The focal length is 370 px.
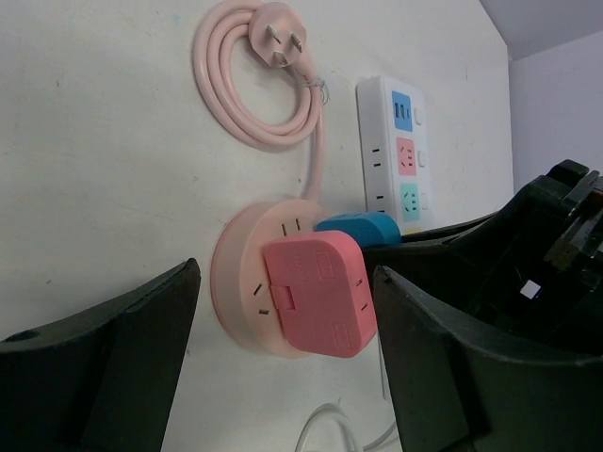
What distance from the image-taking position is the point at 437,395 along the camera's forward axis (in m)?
0.080

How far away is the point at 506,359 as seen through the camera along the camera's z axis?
5.5 cm

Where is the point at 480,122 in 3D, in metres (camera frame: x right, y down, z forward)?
(0.294, -0.172, 0.595)

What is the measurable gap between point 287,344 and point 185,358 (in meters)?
0.057

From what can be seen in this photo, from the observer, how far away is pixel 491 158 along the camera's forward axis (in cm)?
62.6

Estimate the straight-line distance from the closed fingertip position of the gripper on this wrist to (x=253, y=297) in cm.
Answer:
5.9

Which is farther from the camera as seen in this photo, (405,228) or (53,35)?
(405,228)

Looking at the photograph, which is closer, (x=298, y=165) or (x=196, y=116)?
(x=196, y=116)

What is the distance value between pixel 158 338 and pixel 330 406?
0.218 meters

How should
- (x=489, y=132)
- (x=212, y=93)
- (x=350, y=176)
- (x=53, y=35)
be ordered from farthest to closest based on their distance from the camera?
(x=489, y=132)
(x=350, y=176)
(x=212, y=93)
(x=53, y=35)

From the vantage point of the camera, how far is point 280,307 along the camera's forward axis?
0.205m

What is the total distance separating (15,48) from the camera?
15.5 cm

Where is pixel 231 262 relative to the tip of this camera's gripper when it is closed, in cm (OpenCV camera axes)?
(-3.2, 0.1, 5.5)

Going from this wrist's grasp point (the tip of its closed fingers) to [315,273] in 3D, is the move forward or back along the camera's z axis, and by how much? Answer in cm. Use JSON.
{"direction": "forward", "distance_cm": 3.4}

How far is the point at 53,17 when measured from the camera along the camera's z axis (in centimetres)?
16.5

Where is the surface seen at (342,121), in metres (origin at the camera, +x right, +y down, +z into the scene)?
(0.037, -0.093, 0.320)

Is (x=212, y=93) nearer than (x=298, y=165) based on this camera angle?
Yes

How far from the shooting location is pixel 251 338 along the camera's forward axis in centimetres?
20.6

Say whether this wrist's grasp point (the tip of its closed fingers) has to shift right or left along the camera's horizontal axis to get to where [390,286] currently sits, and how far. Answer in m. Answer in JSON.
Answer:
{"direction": "right", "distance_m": 0.036}

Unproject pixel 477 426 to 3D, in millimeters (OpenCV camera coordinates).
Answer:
(32, 35, 65)

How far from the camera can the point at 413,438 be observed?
9.7 centimetres

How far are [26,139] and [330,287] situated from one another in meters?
0.149

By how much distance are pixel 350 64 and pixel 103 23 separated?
0.710ft

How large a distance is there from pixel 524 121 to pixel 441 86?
16.90 inches

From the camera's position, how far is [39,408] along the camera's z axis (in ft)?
0.203

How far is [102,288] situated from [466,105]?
0.555 m

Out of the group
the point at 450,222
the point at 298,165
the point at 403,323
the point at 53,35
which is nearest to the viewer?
the point at 403,323
